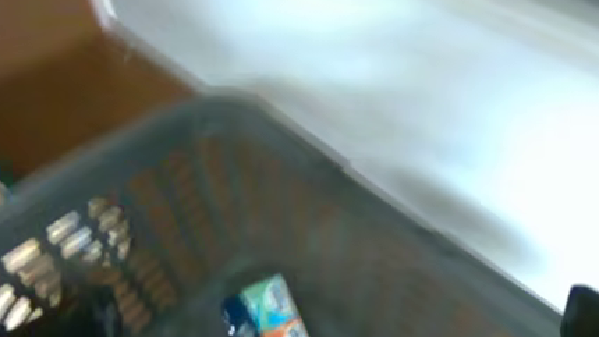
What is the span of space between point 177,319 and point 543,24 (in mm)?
479

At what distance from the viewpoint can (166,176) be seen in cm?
43.6

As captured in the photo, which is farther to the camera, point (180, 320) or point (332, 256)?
point (180, 320)

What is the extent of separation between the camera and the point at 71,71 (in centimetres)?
90.1

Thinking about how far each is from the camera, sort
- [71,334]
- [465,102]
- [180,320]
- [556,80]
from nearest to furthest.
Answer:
[71,334] → [556,80] → [465,102] → [180,320]

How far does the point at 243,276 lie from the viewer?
21.33 inches

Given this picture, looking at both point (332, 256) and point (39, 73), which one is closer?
point (332, 256)

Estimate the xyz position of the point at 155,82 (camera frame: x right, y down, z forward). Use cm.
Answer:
(-26.9, -16.3, 87.3)

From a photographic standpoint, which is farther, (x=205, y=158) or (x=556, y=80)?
(x=205, y=158)

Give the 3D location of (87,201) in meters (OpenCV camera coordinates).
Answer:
(-0.175, 0.027, 0.395)

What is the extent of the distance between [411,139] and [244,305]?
26.4cm

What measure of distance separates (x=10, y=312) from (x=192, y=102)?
22.3 cm

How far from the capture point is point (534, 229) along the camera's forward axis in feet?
1.538

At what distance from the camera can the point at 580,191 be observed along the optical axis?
397mm

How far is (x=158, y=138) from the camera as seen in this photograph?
1.362 feet

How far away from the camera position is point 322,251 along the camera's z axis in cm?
49.0

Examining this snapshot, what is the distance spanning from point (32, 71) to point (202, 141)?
2.105 feet

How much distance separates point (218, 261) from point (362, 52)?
288mm

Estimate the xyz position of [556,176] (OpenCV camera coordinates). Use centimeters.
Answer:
(24.4, 0.8, 40.7)

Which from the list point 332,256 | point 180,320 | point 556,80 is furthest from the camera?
point 180,320

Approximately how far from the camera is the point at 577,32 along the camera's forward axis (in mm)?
323

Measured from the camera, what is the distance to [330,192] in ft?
1.246

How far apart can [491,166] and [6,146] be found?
754 mm
